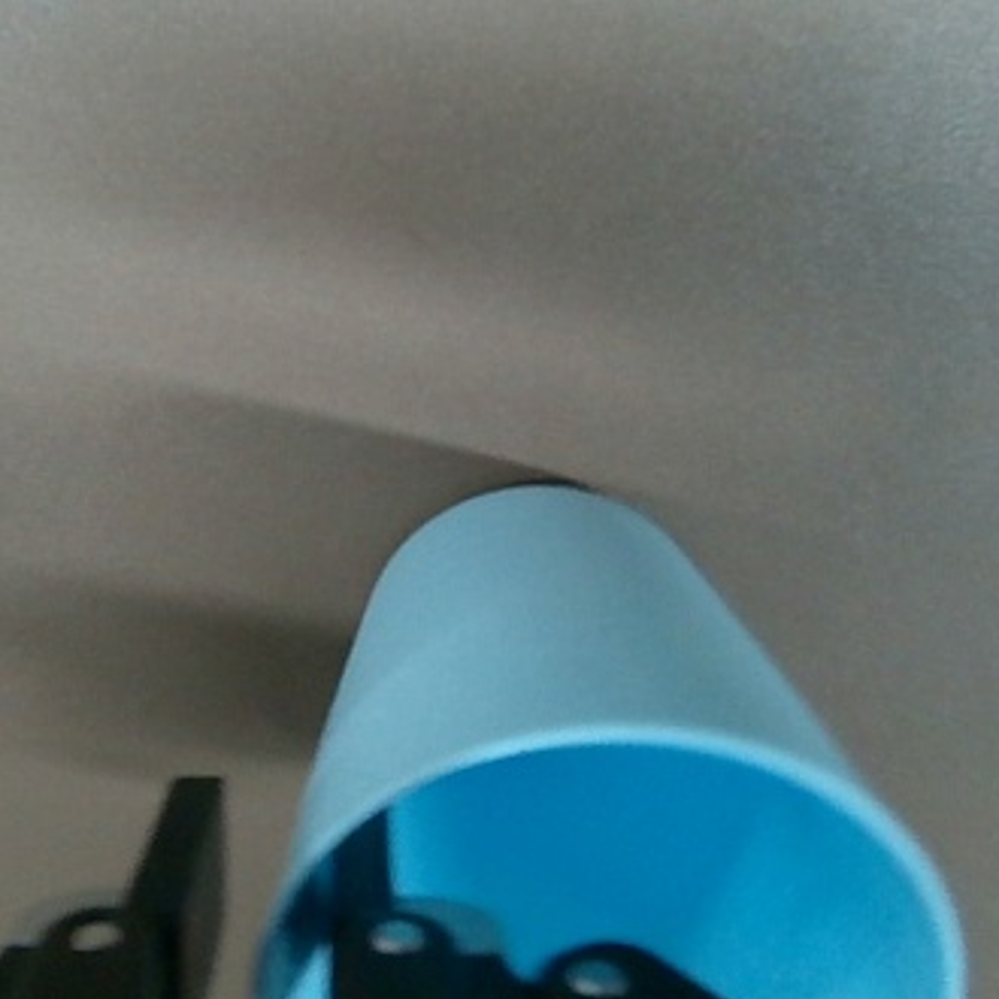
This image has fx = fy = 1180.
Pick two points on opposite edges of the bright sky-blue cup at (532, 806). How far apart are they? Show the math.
True span: about 6.2 cm
Edge pixels: (302, 812), (874, 798)
Span in pixels = sqrt((874 - 302)^2 + (812 - 798)^2) = 572 px
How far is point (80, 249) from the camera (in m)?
0.179
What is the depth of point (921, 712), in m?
0.211
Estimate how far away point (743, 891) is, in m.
0.168
